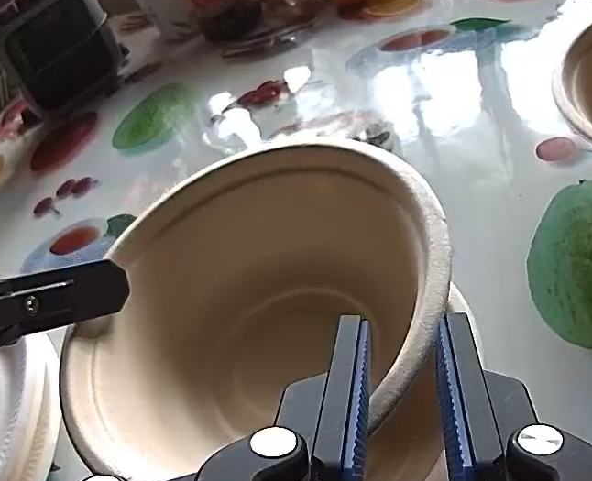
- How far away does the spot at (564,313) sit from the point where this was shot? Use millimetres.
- about 207 mm
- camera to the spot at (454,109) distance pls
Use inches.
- about 12.6 in
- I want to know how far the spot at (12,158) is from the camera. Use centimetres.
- about 55.3 cm
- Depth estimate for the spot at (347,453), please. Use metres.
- about 0.082 m
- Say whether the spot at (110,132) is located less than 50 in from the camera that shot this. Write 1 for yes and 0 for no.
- 1
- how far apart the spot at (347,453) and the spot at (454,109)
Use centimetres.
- about 27.7 cm
